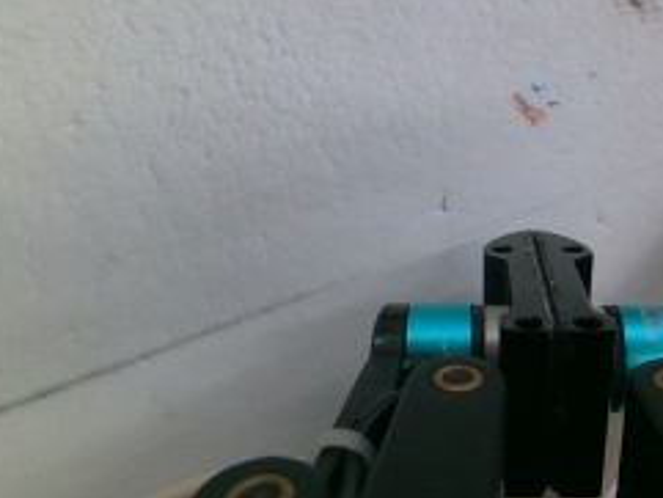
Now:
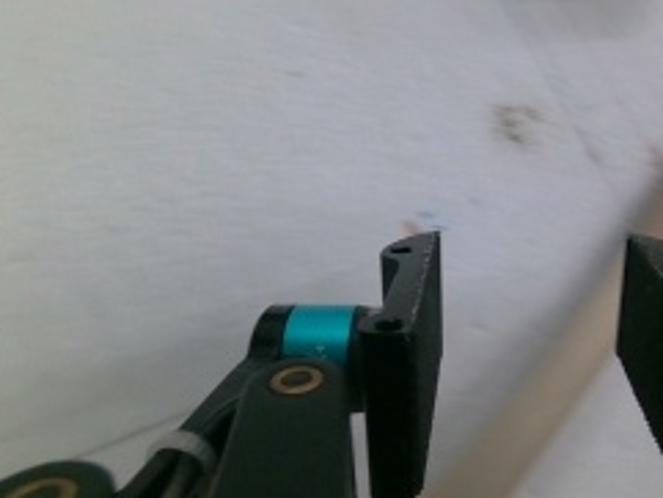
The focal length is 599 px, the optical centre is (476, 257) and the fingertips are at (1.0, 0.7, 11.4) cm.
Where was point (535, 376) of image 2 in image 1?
out of view
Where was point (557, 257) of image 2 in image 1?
out of view
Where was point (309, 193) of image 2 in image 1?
[403, 60]
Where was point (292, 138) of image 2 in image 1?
out of view
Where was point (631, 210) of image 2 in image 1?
out of view
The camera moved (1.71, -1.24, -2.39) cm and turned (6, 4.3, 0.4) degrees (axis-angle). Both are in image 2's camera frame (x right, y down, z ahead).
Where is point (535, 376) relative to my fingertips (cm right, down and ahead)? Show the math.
In image 1: out of view, so can't triangulate
Depth ≈ 15.7 cm
Right of the camera = (x - centre x) × depth / focal length = (535 - 476) × 15.7 / 599 = 1.5 cm
Down from the camera = (y - centre y) × depth / focal length = (376 - 257) × 15.7 / 599 = 3.1 cm
From the fingertips = (right, down, depth) - fingertips = (1.5, 3.1, 15.7) - (1.0, 0.7, 11.4) = (0.5, 2.4, 4.3) cm
Between the fingers? no
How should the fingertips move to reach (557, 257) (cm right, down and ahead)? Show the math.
In image 1: out of view, so can't triangulate
Depth ≈ 17.6 cm
Right of the camera = (x - centre x) × depth / focal length = (557 - 476) × 17.6 / 599 = 2.4 cm
Down from the camera = (y - centre y) × depth / focal length = (257 - 257) × 17.6 / 599 = 0.0 cm
From the fingertips = (right, down, depth) - fingertips = (2.4, 0.0, 17.6) - (1.0, 0.7, 11.4) = (1.4, -0.7, 6.2) cm
Between the fingers? no
